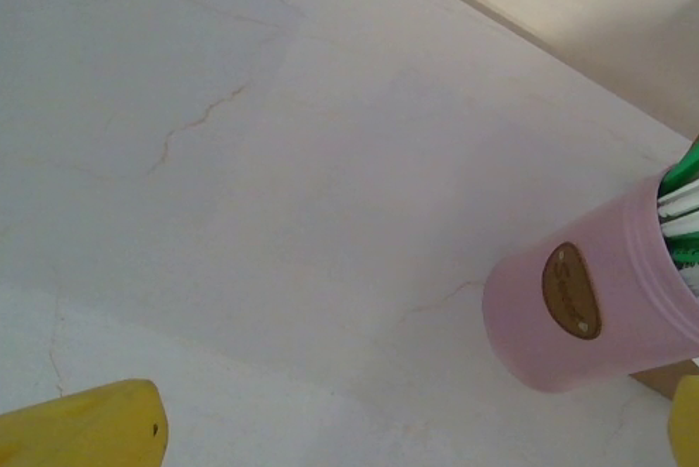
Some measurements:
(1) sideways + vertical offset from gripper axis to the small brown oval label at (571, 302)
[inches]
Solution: 3.6 in to the right, 4.8 in down
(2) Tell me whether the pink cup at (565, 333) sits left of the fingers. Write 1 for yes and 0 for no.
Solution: 0
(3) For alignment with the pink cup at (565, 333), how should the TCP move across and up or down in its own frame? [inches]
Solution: 3.6 in to the right, 5.7 in down
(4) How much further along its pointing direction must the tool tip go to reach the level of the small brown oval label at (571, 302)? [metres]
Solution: 0.197 m
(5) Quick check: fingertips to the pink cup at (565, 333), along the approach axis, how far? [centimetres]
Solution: 19.6 cm
